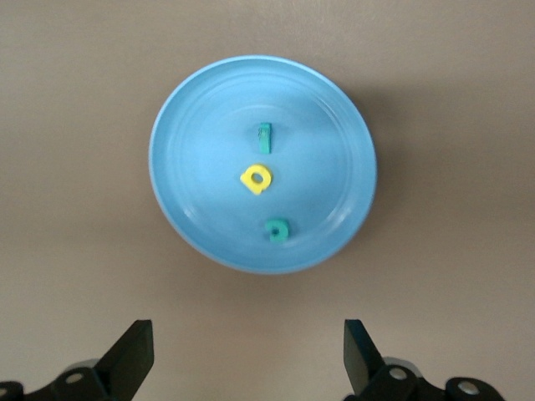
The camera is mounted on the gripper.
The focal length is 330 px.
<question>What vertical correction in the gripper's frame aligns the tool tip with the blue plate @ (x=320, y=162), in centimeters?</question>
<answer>In the gripper frame, the vertical correction needed to align with the blue plate @ (x=320, y=162) is 8.8 cm up.</answer>
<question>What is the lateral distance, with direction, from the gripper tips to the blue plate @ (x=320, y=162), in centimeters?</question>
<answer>I need to move sideways to line up with the blue plate @ (x=320, y=162), and the move is 5.4 cm to the right.</answer>
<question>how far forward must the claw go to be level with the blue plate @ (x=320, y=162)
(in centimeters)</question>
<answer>The forward distance from the fingertips along the gripper's pointing direction to the blue plate @ (x=320, y=162) is 12.9 cm.</answer>
